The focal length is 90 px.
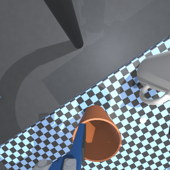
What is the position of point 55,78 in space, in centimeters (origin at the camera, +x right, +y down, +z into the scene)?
(-27.7, -6.1, 91.2)

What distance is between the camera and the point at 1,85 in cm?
95.8

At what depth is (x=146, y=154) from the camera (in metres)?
0.26

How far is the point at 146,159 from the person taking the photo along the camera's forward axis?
26.2 cm

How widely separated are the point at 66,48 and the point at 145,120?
2.700 feet

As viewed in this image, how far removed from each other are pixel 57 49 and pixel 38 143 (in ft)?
2.56

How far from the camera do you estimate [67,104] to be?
0.26m

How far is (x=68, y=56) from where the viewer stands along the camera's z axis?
0.88 metres

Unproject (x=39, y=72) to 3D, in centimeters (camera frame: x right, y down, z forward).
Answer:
(-42.2, -11.4, 91.5)

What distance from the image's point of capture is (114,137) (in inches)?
6.89

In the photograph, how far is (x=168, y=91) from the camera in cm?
14.4

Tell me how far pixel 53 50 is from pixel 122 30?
2.038 ft

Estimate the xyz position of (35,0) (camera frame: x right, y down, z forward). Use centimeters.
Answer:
(-40.7, -70.2, 83.7)

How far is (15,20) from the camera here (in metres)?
0.87

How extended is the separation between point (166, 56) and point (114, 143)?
0.580 feet

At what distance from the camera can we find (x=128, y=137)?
0.841ft

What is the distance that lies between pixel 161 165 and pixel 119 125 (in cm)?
18.5
